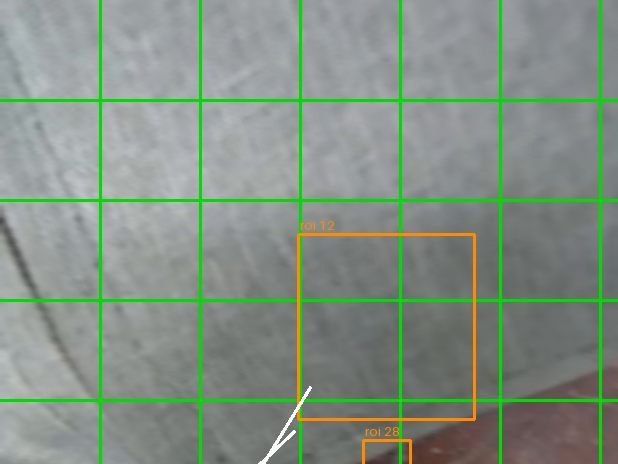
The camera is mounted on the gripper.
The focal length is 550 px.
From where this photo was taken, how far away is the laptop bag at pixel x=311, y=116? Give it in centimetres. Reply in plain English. Around 7.9 cm.
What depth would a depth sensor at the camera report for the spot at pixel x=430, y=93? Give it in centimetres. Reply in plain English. Its depth is about 8.0 cm.
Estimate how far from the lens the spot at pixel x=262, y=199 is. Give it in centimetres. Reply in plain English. It's about 8.0 cm away.
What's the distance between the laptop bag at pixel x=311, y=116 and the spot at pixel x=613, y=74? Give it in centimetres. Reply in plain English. It's about 4.0 cm.
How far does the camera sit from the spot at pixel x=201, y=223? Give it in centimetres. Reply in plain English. 7.9 cm.
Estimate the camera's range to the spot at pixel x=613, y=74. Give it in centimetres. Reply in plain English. 8.2 cm from the camera.
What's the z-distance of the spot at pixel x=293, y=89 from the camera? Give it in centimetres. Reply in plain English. 7.8 cm, roughly.
